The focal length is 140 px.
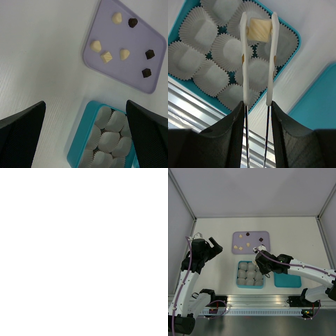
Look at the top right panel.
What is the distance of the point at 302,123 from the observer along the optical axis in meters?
0.295

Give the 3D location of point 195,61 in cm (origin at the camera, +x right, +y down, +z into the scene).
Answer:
(-11.3, -4.6, 28.1)

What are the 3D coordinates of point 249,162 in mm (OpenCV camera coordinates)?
(-5, 195, 338)

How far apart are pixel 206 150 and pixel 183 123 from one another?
1.085ft

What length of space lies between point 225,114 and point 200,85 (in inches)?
2.95

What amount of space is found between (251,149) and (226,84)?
0.590ft

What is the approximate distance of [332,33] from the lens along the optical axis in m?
0.244

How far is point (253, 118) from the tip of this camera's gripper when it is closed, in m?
0.169

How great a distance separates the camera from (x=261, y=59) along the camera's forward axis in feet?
0.798

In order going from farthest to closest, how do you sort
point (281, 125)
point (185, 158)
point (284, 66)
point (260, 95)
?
point (260, 95) → point (284, 66) → point (281, 125) → point (185, 158)

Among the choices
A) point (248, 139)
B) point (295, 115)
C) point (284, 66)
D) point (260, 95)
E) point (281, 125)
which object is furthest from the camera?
point (248, 139)

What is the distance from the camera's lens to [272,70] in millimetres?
133

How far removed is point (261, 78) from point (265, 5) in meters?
0.134

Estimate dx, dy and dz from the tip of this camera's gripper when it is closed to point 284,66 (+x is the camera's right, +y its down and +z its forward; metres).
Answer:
(0.050, -0.051, 0.084)

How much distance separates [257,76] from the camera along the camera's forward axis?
252 millimetres

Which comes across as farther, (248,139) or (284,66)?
(248,139)

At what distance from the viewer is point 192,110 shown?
322 mm

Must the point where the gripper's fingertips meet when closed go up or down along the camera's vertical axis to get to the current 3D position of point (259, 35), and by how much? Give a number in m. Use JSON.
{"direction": "up", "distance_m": 0.070}

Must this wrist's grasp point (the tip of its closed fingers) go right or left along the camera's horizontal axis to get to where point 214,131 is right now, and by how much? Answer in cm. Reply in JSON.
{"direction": "left", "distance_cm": 2.6}

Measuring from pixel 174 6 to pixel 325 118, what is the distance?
1.250 ft

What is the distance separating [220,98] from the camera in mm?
267

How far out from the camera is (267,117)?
0.976 ft

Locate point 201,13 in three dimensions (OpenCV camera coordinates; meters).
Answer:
(-0.090, -0.125, 0.247)

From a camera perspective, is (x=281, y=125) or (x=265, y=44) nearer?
(x=281, y=125)

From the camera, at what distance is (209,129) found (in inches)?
3.11

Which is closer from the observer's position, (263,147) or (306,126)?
(306,126)

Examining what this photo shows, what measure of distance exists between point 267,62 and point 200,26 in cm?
14.8
